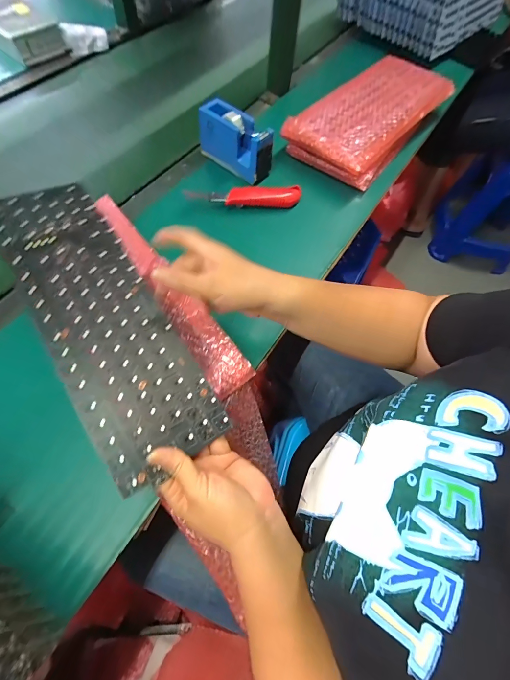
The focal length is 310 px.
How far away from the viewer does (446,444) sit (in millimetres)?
215

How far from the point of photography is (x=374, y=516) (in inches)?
9.11

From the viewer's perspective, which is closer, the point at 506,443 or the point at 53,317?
the point at 506,443

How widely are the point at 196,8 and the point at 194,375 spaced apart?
115.7 centimetres

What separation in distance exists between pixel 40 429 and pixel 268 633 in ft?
1.163

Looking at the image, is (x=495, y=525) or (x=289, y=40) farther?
(x=289, y=40)

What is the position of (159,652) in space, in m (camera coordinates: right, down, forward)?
(-0.227, 0.741, 0.745)

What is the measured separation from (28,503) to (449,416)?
43.7 centimetres

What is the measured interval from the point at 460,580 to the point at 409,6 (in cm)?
105.9

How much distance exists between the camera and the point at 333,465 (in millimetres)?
337

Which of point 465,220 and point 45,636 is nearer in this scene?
point 45,636

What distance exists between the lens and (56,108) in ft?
2.424

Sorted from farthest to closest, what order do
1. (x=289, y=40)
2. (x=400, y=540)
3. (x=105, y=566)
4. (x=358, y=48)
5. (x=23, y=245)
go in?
1. (x=358, y=48)
2. (x=289, y=40)
3. (x=23, y=245)
4. (x=105, y=566)
5. (x=400, y=540)

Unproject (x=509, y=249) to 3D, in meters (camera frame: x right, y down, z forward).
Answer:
(1.121, -0.397, 1.382)

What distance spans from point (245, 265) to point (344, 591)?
274 mm

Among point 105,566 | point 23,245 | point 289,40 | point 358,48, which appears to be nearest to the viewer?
point 105,566

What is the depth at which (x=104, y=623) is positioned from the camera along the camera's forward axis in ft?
2.190

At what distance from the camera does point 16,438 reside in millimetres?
396

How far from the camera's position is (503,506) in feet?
0.595

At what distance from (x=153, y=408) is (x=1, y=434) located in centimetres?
23.6

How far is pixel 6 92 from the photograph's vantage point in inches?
26.36

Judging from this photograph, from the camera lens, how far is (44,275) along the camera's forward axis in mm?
336

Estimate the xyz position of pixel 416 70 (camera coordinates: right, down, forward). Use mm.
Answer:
(331, -551, 642)
